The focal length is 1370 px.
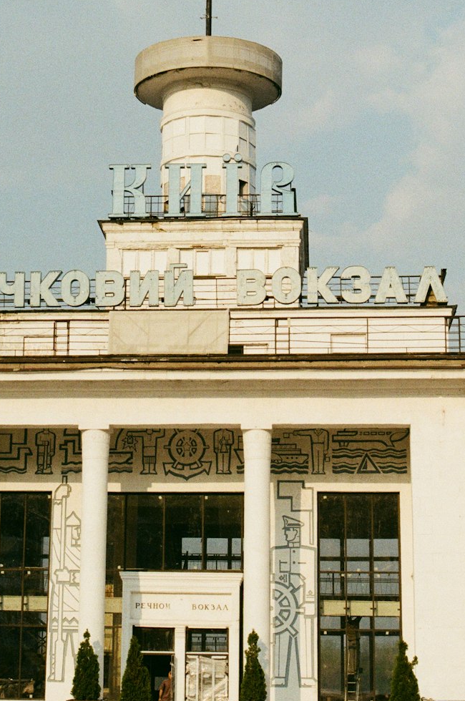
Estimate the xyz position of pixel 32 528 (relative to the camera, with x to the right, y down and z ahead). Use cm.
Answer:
(-598, 534, 4120)

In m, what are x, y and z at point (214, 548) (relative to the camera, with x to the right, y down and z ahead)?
(-0.52, 5.75, 40.37)

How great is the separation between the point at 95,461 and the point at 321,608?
783 centimetres

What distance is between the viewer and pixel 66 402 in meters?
38.6

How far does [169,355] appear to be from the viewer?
126 feet

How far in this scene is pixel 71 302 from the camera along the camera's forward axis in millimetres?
43352

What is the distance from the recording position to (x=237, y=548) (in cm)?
4033

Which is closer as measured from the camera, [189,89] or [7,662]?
[7,662]

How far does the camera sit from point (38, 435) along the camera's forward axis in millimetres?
41531

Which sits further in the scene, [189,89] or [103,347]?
[189,89]

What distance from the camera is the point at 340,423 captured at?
38.2 meters

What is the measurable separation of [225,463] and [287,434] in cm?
203

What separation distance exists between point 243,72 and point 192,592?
819 inches

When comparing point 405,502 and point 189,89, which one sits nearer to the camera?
point 405,502

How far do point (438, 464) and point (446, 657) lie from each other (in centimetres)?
503

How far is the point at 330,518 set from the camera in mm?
40415

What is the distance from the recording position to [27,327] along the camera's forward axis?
45019mm

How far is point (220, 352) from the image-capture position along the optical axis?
1565 inches

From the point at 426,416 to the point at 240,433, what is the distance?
19.5ft

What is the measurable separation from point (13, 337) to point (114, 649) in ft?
36.2

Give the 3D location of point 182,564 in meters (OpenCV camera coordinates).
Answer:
(-1.47, 6.21, 40.23)
